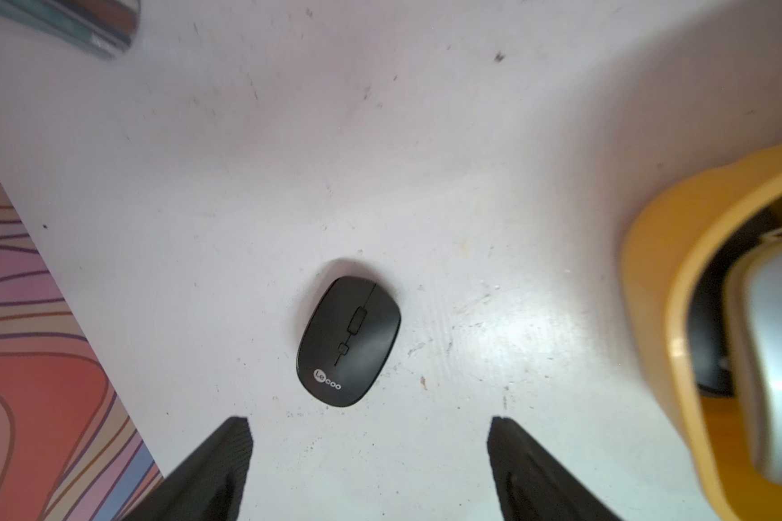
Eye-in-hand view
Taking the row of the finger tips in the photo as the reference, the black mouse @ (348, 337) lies above it.
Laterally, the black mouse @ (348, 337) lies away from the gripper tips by 1 cm to the left.
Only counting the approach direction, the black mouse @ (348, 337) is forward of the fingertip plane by 9 cm.
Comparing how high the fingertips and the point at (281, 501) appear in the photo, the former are higher.
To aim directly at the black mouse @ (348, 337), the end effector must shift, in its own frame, down.
